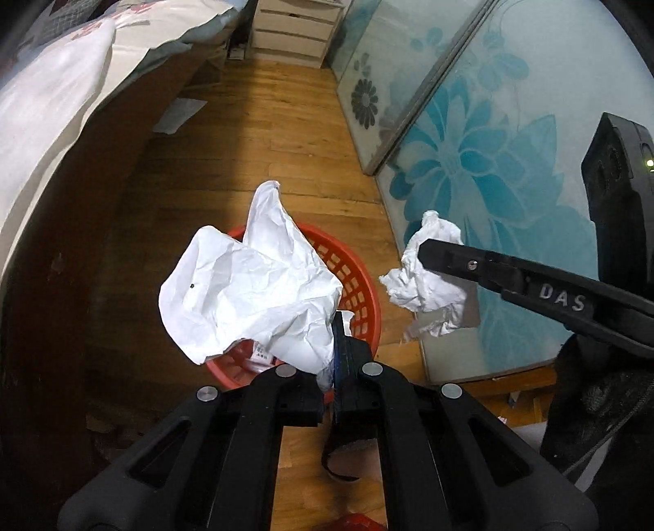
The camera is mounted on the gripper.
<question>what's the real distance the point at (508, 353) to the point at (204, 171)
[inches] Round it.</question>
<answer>37</answer>
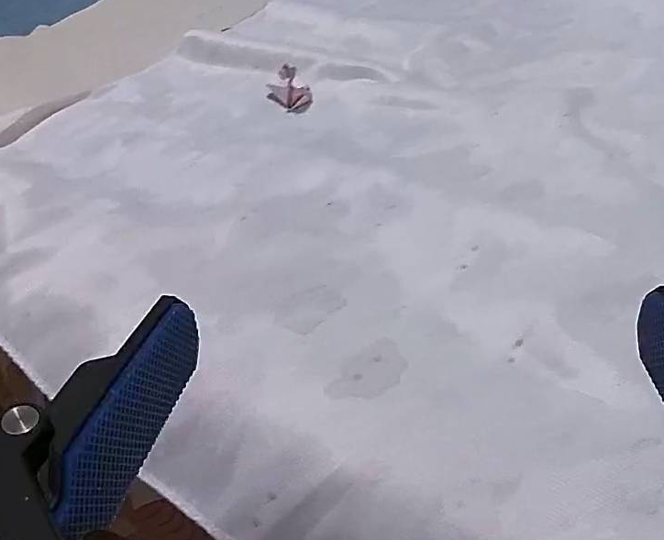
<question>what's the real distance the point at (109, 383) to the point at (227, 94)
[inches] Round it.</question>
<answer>15</answer>
